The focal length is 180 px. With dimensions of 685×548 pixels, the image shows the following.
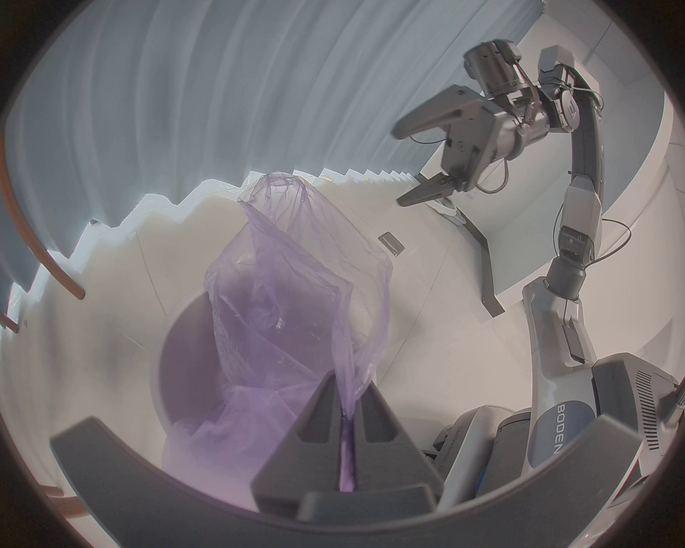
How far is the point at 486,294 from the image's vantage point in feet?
3.165

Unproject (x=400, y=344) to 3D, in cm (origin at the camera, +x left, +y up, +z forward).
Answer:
(-17.7, -21.2, 53.2)

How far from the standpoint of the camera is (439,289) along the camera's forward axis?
2.600 feet

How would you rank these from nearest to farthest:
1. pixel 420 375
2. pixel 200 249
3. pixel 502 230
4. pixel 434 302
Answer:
1. pixel 200 249
2. pixel 420 375
3. pixel 434 302
4. pixel 502 230

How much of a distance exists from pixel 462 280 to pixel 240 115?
123.4cm

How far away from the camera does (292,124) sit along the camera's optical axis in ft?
1.696

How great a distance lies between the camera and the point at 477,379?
59.6cm

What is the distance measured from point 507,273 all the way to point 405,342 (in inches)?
37.38

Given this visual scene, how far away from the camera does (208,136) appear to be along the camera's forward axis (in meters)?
0.386

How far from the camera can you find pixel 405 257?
80.1 cm

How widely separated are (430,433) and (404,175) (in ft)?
6.253

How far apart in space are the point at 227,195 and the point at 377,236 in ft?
2.021

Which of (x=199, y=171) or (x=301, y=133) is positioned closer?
(x=199, y=171)

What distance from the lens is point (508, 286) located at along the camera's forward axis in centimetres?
83.8

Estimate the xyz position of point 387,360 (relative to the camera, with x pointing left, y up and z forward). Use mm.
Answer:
(-127, -239, 484)

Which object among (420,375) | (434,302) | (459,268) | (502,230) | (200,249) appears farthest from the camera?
(502,230)

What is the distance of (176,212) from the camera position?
0.430 meters

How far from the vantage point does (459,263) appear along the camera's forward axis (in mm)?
1070

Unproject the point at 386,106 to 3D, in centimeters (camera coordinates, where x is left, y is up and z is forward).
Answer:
(-22.4, 84.3, 71.4)

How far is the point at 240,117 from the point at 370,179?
933 millimetres

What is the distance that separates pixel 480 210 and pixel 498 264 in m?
0.772

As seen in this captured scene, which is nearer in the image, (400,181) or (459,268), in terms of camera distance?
(459,268)

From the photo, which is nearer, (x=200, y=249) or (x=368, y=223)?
(x=200, y=249)
